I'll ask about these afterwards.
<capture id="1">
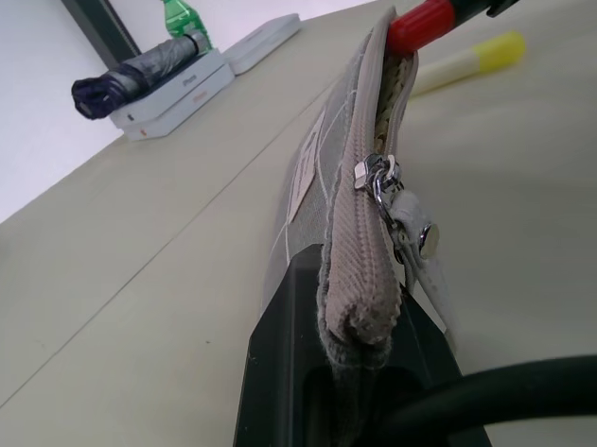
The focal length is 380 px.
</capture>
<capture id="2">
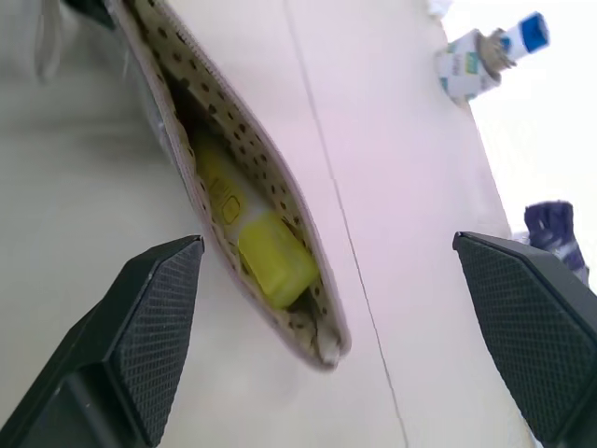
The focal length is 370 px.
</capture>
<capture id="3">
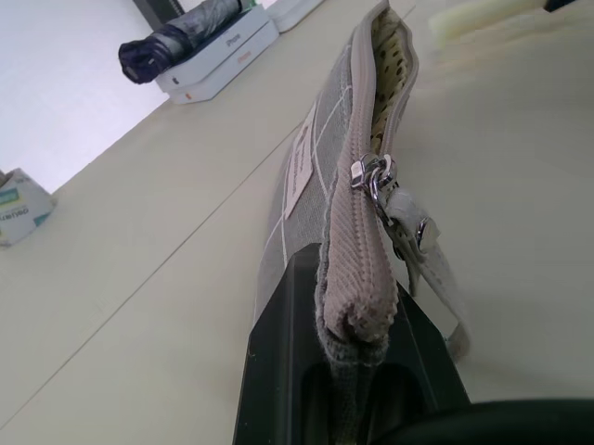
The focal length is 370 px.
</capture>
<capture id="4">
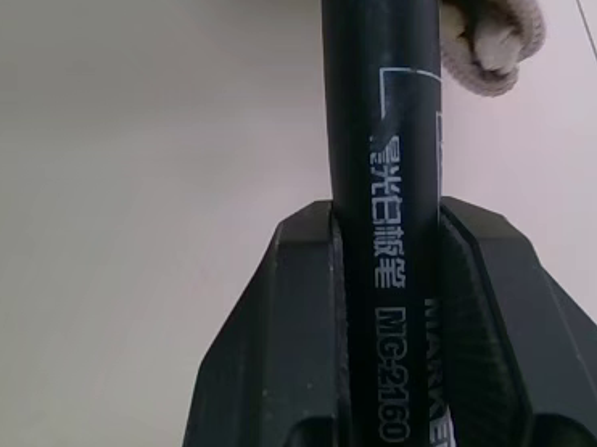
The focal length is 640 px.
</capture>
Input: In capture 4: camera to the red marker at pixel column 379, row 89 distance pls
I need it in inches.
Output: 3.2 inches
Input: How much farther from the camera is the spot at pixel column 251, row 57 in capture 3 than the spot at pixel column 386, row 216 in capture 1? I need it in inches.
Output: 18.2 inches
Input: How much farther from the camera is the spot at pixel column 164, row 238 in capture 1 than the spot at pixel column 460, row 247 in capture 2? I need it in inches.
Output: 7.7 inches
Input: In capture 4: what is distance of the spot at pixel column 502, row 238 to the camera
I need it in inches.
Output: 3.0 inches
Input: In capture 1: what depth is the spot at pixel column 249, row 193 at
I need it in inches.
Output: 11.6 inches
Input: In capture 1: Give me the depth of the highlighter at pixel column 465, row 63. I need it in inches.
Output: 11.3 inches
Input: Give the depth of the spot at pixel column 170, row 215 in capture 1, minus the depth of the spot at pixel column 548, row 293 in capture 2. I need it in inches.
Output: 10.1 inches
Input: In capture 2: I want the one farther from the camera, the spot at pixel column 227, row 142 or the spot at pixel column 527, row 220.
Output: the spot at pixel column 527, row 220
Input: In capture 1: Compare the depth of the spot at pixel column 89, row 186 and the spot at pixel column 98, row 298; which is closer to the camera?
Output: the spot at pixel column 98, row 298
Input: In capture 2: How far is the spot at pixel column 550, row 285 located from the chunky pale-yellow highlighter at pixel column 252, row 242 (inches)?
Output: 5.0 inches
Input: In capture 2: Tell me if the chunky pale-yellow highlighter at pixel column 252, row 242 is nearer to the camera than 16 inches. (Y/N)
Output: Y
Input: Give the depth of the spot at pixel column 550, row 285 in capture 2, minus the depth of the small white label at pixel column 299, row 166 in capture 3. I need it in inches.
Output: -3.3 inches
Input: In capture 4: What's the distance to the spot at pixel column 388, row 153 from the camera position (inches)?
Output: 3.2 inches
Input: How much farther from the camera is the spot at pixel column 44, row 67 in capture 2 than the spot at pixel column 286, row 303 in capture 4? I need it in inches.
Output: 4.5 inches
